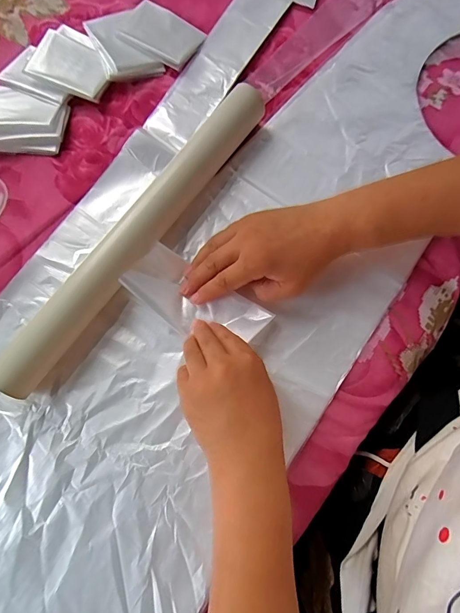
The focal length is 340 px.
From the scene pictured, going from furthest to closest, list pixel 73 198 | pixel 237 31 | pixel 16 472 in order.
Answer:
pixel 237 31 → pixel 73 198 → pixel 16 472

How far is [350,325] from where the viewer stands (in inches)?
12.72

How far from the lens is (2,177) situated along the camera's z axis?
14.13 inches

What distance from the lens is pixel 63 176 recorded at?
35.5cm

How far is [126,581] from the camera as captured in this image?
26.8 cm

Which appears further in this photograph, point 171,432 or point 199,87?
point 199,87

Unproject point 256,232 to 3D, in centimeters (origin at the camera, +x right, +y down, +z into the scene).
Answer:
(2.2, -6.1, 28.6)

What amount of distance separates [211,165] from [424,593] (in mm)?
354

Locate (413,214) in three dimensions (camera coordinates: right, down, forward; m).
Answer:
(0.145, -0.072, 0.276)

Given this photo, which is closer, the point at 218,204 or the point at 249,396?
the point at 249,396

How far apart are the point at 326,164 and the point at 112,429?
333mm

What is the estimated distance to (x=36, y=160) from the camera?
1.184ft

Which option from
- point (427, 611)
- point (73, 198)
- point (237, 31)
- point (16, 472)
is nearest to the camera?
point (427, 611)

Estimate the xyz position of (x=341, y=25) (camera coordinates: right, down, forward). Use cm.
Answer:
(12.7, -31.9, 40.4)

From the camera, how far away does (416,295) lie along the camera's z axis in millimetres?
332

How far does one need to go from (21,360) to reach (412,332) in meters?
0.350

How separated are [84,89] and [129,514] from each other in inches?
16.44

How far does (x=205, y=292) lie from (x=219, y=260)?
3.2 centimetres

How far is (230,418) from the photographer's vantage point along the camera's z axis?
229 mm

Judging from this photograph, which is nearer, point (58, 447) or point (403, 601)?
point (403, 601)

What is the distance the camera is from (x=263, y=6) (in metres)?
0.404

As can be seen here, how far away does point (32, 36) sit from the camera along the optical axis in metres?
0.402

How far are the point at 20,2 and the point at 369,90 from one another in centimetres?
41.9
